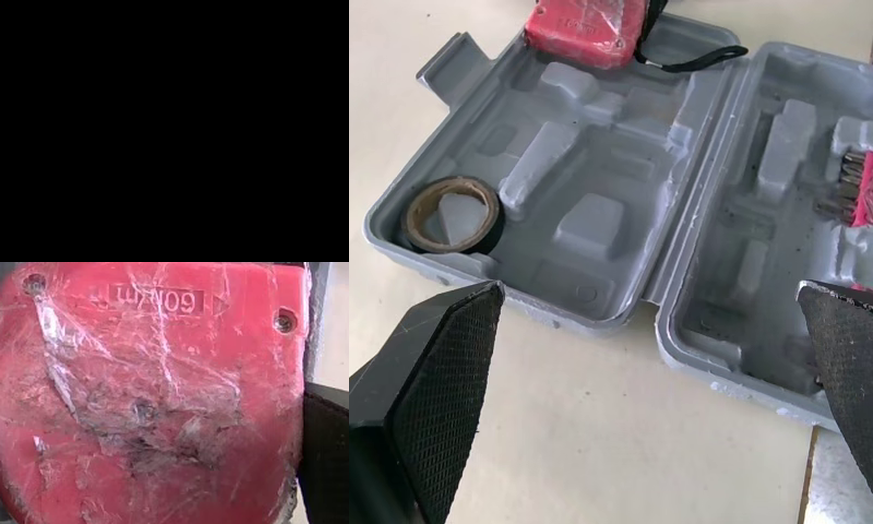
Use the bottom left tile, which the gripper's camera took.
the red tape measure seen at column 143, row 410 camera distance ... 8.8 centimeters
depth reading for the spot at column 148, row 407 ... 8.8 centimeters
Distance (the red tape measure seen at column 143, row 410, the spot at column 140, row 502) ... 1.6 centimeters
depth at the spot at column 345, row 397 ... 9.3 centimeters
